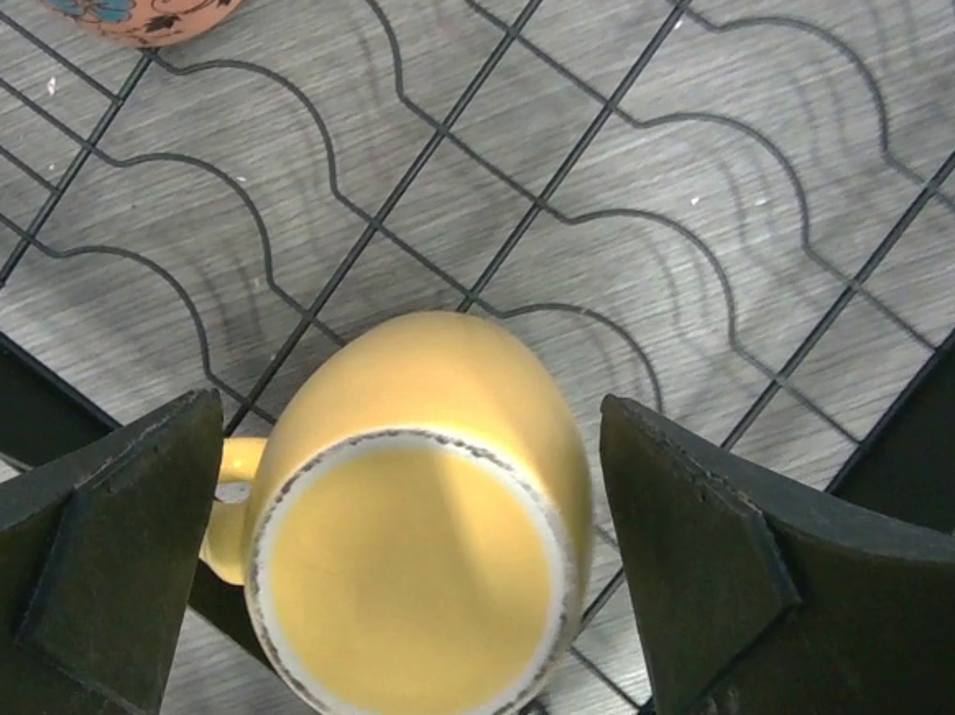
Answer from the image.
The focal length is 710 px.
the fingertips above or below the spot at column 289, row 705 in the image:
above
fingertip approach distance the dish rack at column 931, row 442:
1.6 cm
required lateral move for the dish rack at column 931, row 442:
right
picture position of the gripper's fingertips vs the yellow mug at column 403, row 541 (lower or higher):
higher
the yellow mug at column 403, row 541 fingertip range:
3.2 cm
